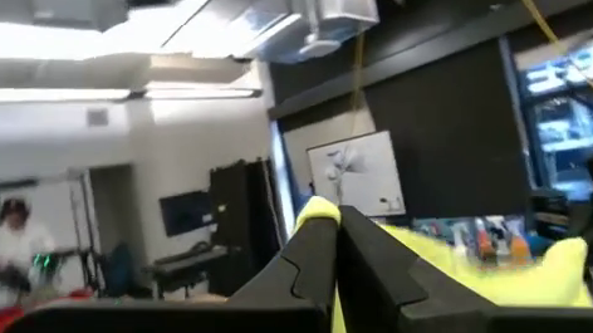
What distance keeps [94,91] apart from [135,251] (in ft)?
4.980

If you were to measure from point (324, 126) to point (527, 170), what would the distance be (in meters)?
1.909

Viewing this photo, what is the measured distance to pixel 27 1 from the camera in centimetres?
203.7

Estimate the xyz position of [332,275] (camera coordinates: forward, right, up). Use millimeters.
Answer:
(69, 6, -18)

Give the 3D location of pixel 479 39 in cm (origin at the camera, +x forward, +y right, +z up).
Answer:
(293.5, 134.0, 93.1)

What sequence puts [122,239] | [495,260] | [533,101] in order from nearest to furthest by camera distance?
[495,260] → [533,101] → [122,239]

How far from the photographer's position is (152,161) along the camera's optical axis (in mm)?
3960

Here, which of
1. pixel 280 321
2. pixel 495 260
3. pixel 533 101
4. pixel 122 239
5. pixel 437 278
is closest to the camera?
pixel 280 321

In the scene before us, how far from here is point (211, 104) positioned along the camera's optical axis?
4.340 metres

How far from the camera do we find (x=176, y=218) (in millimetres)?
3202

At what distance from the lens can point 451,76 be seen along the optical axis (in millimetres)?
3179

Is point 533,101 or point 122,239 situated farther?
point 122,239

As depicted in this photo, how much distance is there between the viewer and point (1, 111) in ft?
11.082

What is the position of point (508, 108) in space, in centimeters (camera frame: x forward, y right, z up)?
(293.1, 154.2, 42.2)

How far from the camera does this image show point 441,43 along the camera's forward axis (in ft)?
10.286

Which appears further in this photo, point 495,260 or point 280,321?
point 495,260

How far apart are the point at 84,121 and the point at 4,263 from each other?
1.342 m

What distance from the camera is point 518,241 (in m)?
1.953

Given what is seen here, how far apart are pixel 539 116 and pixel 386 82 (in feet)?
4.132

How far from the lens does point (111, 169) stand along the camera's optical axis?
12.345 feet

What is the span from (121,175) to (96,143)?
0.363 m

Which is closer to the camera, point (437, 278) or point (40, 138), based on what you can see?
point (437, 278)

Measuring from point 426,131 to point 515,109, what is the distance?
2.310ft
